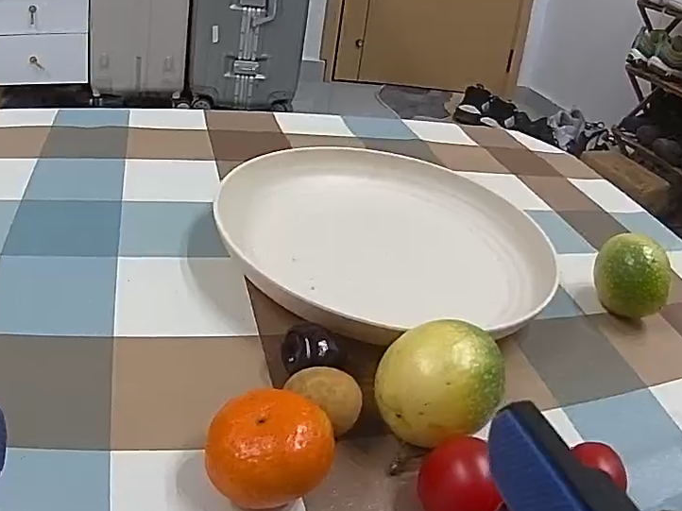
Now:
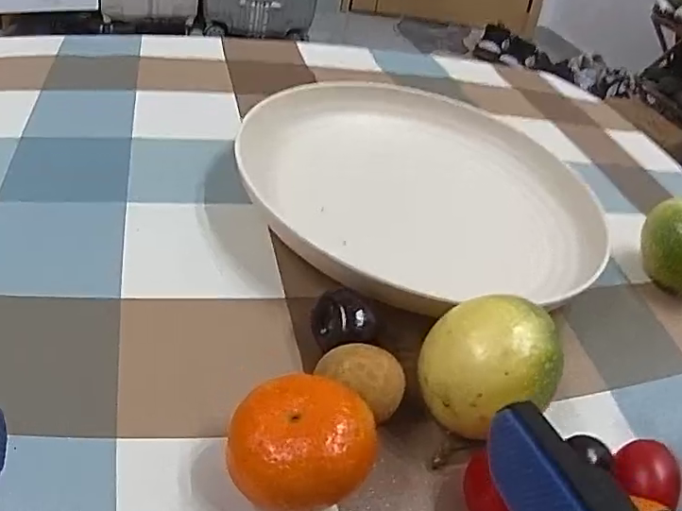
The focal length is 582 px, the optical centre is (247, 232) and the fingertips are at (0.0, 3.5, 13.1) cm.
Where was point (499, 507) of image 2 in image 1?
[466, 505]
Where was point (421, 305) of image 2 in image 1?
[380, 336]
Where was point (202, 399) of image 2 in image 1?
[185, 419]
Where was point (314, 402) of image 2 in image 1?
[278, 408]
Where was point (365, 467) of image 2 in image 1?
[324, 463]
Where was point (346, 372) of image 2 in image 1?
[308, 388]
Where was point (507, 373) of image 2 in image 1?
[449, 383]
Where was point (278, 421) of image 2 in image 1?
[247, 424]
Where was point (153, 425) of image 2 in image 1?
[141, 440]
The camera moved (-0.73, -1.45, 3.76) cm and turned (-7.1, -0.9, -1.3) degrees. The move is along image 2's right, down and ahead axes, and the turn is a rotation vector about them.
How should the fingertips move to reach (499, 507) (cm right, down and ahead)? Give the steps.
In image 1: (466, 505)
Lens distortion: too large to triangulate
Depth ≈ 16.8 cm
Right of the camera ≈ 8.6 cm
Down from the camera ≈ 9.3 cm
From the fingertips = (right, down, depth) - fingertips = (8.6, 9.3, 16.8) - (0.0, 3.5, 13.1) = (8.6, 5.8, 3.7) cm
Would the fingertips close on that exact spot? no
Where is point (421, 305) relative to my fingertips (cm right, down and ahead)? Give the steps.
In image 1: (380, 336)
Lens distortion: small
Corrected for the turn = (380, 336) rotated by (7.1, 0.9, 1.3) degrees = (386, 266)
Disparity in y = 266 - 305 = -39 px
Pixels from centre = 266 - 232 = 34 px
Depth = (focal length × move down - pixels from centre × move ahead) / disparity = (582 × (-1.45) - 34 × 3.76) / (-39) = (-843.9 - 127.84) / (-39) = -971.74 / (-39) = 24.9 cm
Right of the camera ≈ 7.8 cm
Down from the camera ≈ 3.2 cm
From the fingertips = (right, down, depth) - fingertips = (7.8, 3.2, 24.9) - (0.0, 3.5, 13.1) = (7.8, -0.3, 11.8) cm
Would the fingertips close on that exact spot? no
